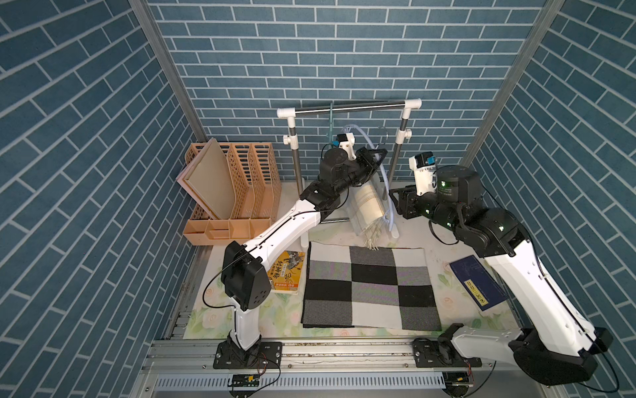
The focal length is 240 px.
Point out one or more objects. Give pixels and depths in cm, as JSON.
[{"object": "beige folder board", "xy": [208, 175], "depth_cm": 94.9}]
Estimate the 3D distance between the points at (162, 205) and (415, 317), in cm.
93.0
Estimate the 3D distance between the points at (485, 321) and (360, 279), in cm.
43.4
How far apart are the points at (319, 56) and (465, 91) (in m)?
0.56
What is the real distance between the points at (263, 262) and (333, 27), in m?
0.74
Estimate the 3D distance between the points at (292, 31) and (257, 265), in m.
0.72
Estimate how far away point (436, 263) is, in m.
0.96
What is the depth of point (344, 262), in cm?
94.6
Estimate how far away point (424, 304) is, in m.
0.85
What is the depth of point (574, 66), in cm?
66.5
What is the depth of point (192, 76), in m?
0.87
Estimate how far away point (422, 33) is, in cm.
77.2
